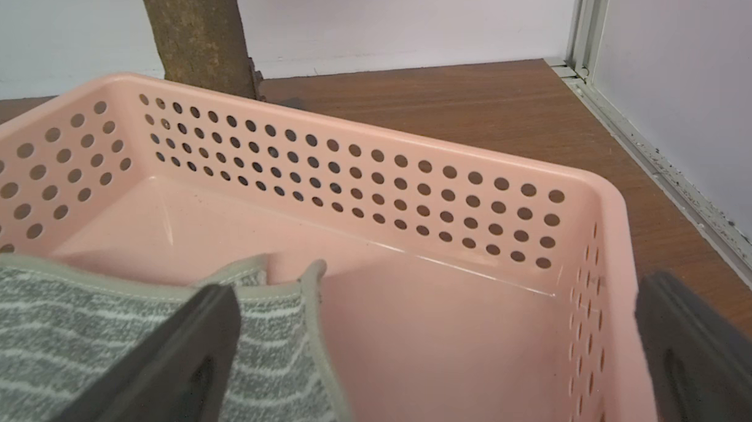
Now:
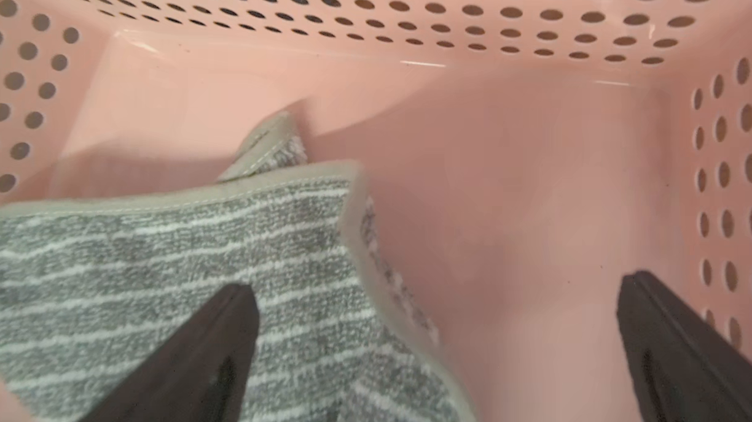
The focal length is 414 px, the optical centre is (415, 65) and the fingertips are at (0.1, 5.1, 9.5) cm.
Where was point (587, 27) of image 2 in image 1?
[495, 217]
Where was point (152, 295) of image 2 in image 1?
[81, 370]
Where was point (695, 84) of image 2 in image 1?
[569, 286]
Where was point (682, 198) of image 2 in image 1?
[565, 385]
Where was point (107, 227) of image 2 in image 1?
[77, 300]
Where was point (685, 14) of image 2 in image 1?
[552, 212]
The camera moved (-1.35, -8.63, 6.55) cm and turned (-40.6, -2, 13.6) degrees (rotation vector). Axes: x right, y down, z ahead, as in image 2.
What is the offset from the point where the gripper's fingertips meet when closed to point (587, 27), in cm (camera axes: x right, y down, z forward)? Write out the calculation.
Same point in image 1: (495, 217)
Lens distortion: small, but non-square pixels can throw off triangulation
Depth by eye ~ 15.3 cm
Right of the camera = (x - centre x) * depth / focal length = (587 - 415) * 15.3 / 414 = 6.4 cm
Down from the camera = (y - centre y) * depth / focal length = (27 - 65) * 15.3 / 414 = -1.4 cm
Offset = (right, down, depth) - fingertips = (6.4, -1.4, 15.3) - (0.1, 5.1, 9.5) = (6.3, -6.5, 5.8) cm
Between the fingers? no
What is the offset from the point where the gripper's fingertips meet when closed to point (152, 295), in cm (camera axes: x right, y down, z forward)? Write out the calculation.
Same point in image 1: (81, 370)
Lens distortion: small
With the camera's turn undone = (81, 370) rotated by (40.6, 2, -13.6) degrees = (207, 83)
Parallax in y = 83 - 295 = -212 px
Pixels from centre = 83 - 65 = 18 px
Depth = (focal length * move down - pixels from centre * move ahead) / parallax = (414 * (-8.63) - 18 * 6.55) / (-212) = (-3572.82 - 117.9) / (-212) = -3690.72 / (-212) = 17.4 cm
Right of the camera ~ -11.2 cm
Down from the camera ~ 9.1 cm
Offset = (right, down, depth) - fingertips = (-11.2, 9.1, 17.4) - (0.1, 5.1, 9.5) = (-11.3, 4.0, 7.9) cm
Between the fingers? no
